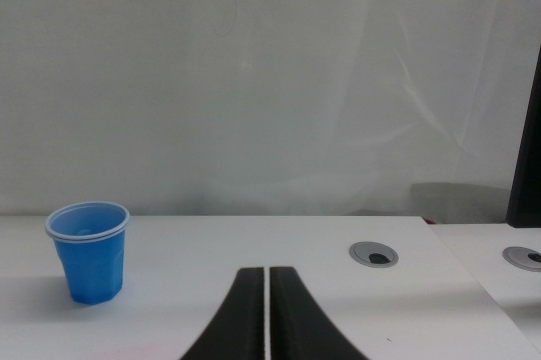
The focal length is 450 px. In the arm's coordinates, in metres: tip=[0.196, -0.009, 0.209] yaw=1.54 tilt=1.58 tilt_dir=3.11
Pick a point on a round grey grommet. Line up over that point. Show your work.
Round grey grommet: pixel (373, 254)
Going straight down, the gripper lands: below the image
Offset right in the image: about 0.149 m
Offset up in the image: about 0.379 m
Image right, in the arm's axes = (cos(yaw), sin(yaw)) = (cos(1.54), sin(1.54)) = (0.031, 1.000)
Image up, in the arm's axes = (-sin(yaw), cos(yaw)) = (-1.000, 0.031)
Move = offset right * image right + offset up * image up = 0.149 * (0.031, 1.000) + 0.379 * (-1.000, 0.031) = (-0.374, 0.161) m
Goal = tip + move = (0.196, -0.009) + (-0.374, 0.161) = (-0.178, 0.152) m
Distance to move = sqrt((-0.374)^2 + 0.161^2) = 0.407 m
Lined up before the move (within 0.02 m)? 0.407 >= 0.02, so no
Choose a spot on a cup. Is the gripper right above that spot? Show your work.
Cup: pixel (85, 226)
Going straight down, the gripper lands: below the image
Offset right in the image: about -0.161 m
Offset up in the image: about 0.301 m
Image right, in the arm's axes = (cos(yaw), sin(yaw)) = (cos(1.54), sin(1.54)) = (0.031, 1.000)
Image up, in the arm's axes = (-sin(yaw), cos(yaw)) = (-1.000, 0.031)
Move = offset right * image right + offset up * image up = -0.161 * (0.031, 1.000) + 0.301 * (-1.000, 0.031) = (-0.306, -0.152) m
Goal = tip + move = (0.196, -0.009) + (-0.306, -0.152) = (-0.110, -0.161) m
Distance to move = sqrt((-0.306)^2 + (-0.152)^2) = 0.342 m
Lined up (within 0.02 m)? 0.342 >= 0.02, so no
